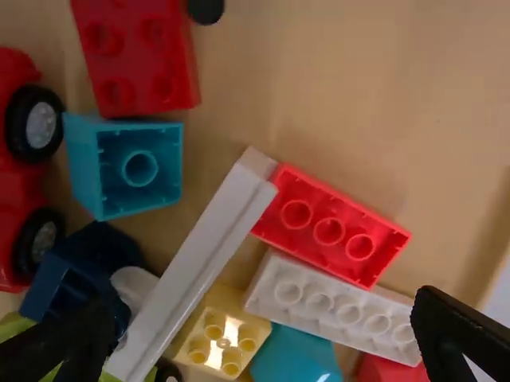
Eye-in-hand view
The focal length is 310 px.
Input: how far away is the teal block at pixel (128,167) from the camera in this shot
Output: 11.2 centimeters
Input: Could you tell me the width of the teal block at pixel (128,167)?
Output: 4.0 centimeters
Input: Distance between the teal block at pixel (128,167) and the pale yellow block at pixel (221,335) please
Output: 8.2 centimeters
